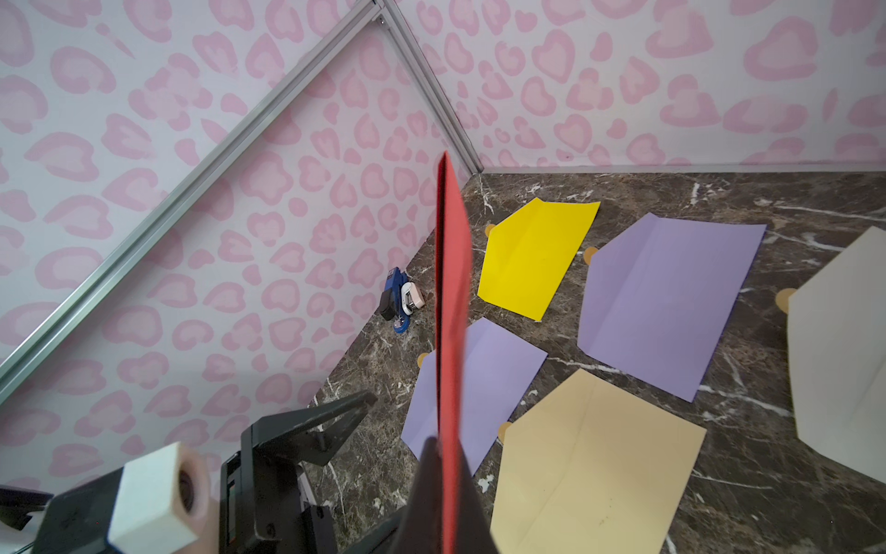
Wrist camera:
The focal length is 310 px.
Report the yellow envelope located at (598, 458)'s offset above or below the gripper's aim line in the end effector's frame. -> Looking through the wrist camera, the vertical separation between the gripper's forward line and the yellow envelope located at (598, 458) is 22.3 cm down.
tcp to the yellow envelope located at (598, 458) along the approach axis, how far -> In the gripper's forward direction, the gap from the tips to the yellow envelope located at (598, 458) measures 15.6 cm.
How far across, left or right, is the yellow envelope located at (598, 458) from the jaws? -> Compared with the fingertips, the yellow envelope located at (598, 458) sits off to the side by 16.9 cm right.
